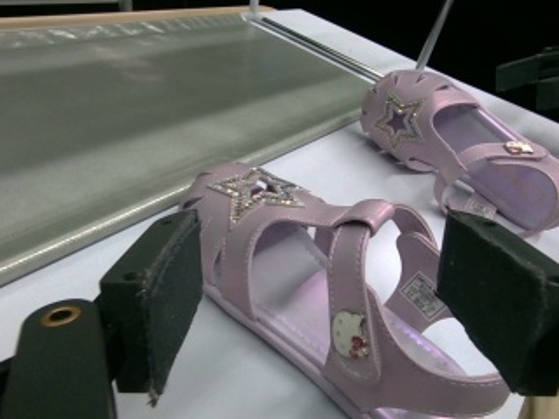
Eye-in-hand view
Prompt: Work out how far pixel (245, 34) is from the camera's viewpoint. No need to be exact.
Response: The camera is 0.48 m from pixel (245, 34).

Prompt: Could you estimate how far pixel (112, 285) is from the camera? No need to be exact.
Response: Approximately 0.07 m.

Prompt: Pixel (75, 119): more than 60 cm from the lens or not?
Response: no

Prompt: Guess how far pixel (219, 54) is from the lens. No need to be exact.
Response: It's 0.42 m away.

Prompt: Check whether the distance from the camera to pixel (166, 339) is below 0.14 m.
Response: yes

